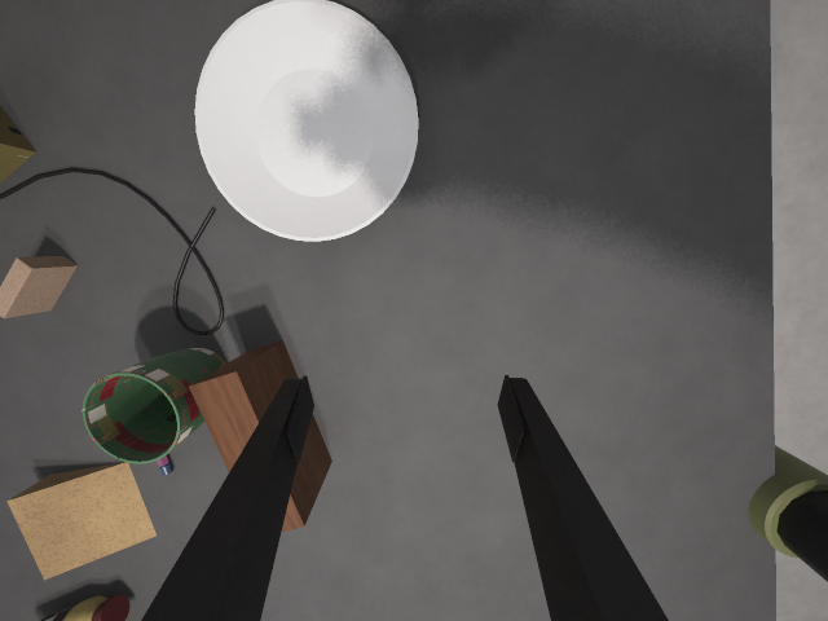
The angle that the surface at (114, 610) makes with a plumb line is 0 degrees.
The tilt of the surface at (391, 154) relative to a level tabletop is 32 degrees.
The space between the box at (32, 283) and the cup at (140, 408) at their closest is 4.6 inches.
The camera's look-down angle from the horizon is 79 degrees.
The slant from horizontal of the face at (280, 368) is 90 degrees.
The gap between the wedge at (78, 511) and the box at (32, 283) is 6.7 inches.
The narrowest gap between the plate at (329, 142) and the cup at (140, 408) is 5.2 inches.
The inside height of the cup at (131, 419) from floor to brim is 3.1 inches.
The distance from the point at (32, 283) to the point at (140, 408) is 5.5 inches.
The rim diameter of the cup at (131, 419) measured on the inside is 2.8 inches.
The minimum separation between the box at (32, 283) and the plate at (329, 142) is 6.7 inches.
